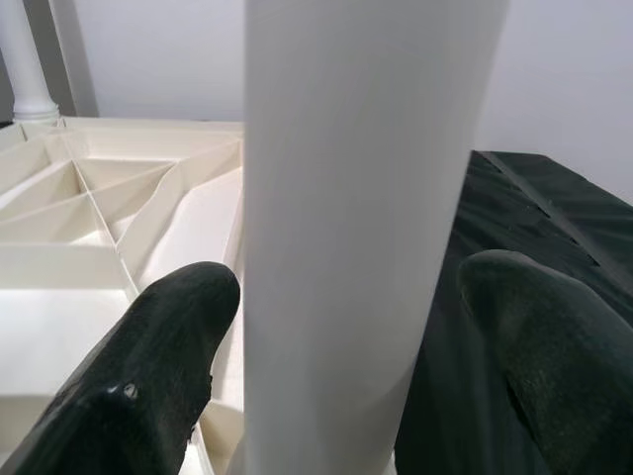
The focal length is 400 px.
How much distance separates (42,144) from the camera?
445 mm

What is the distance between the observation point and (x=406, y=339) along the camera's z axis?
0.224 ft

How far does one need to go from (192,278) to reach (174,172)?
35.5cm

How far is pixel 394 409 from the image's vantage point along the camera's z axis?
0.078m

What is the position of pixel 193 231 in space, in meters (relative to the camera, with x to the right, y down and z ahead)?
(-0.099, -0.001, 0.319)

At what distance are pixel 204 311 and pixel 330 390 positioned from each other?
2.8 cm

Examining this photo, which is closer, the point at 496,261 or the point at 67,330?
the point at 496,261

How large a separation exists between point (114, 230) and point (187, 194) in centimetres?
8.7

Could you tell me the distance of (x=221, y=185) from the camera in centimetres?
41.3

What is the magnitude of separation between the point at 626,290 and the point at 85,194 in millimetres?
413

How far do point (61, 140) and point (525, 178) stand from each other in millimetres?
540

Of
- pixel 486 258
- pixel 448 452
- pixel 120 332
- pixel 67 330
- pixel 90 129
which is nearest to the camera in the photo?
pixel 120 332

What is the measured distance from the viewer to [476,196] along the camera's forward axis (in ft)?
1.337

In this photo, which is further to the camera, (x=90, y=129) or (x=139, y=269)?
(x=90, y=129)

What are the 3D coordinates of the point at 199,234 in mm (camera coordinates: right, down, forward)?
(-93, 2, 315)

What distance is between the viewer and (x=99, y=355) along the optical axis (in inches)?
2.40

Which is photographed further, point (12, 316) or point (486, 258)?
point (12, 316)

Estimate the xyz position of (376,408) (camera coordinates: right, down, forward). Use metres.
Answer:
(0.011, 0.032, 0.072)

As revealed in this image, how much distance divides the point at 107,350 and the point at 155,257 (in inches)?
9.11

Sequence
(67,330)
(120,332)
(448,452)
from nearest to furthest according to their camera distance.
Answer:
1. (120,332)
2. (448,452)
3. (67,330)

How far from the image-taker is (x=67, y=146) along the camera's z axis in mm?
452

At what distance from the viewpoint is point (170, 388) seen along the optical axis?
62 millimetres

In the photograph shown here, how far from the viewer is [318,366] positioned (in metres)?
0.067
